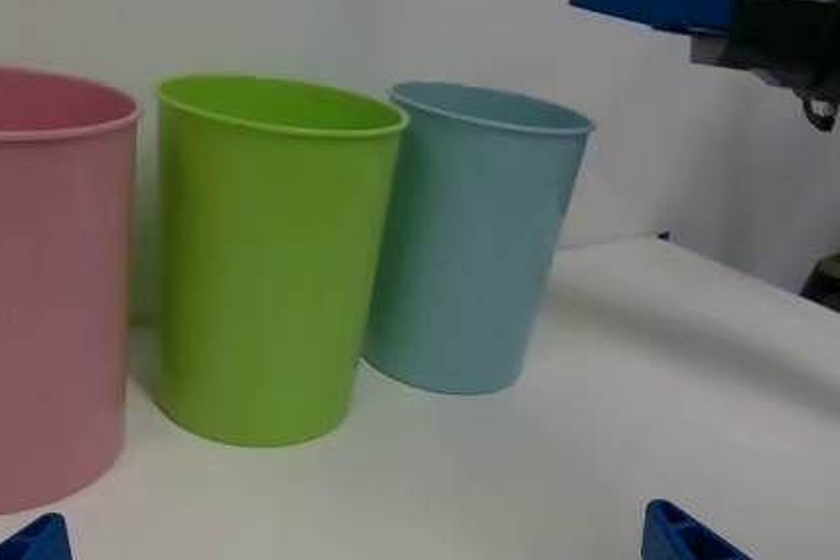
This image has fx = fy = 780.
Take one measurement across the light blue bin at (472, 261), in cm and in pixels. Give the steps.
Physical size: about 25.2 cm
Edge pixels: (454, 393), (494, 92)
Apparent size = sqrt((494 - 454)^2 + (393 - 92)^2) = 304 px
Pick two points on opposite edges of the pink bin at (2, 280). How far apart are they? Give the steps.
Physical size: about 25.1 cm
Edge pixels: (16, 69), (16, 511)
Apparent size = 511 - 69 = 442 px
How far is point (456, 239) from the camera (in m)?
0.54
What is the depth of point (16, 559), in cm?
13.7
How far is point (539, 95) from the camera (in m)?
0.76
